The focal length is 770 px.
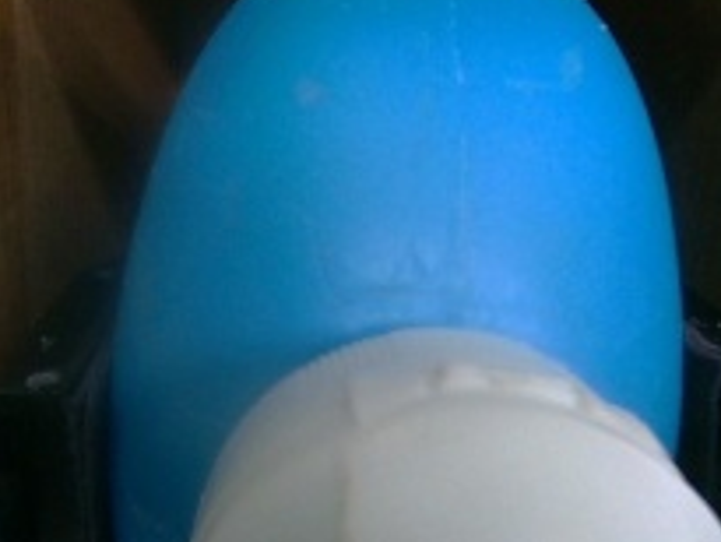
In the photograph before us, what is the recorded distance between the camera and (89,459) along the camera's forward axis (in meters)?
0.07

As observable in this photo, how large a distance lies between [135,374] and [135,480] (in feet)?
0.04

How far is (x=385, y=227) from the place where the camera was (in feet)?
0.22

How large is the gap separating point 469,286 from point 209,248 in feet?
0.08

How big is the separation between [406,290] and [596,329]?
0.02 meters

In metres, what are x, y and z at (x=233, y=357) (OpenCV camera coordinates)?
(-0.012, 0.008, 0.068)

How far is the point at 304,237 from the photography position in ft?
0.22

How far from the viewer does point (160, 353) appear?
0.234 ft

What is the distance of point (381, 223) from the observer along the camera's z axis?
68 millimetres

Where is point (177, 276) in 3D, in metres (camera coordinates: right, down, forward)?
(-0.017, 0.000, 0.070)

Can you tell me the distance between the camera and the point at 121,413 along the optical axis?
0.248 ft

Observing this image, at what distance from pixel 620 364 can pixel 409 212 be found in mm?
27

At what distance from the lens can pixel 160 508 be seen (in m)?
0.07

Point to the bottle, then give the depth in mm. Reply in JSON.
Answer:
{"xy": [409, 258], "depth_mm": 68}

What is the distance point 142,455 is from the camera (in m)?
0.07
